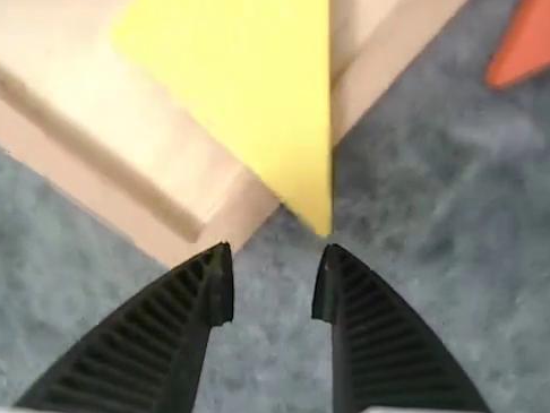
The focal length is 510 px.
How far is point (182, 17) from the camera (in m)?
0.124
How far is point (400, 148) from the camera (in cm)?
13.8
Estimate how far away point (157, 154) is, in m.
0.136
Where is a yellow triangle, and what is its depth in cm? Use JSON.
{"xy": [228, 26], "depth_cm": 12.4}
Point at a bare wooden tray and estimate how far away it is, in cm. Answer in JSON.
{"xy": [6, 41], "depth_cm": 12.6}
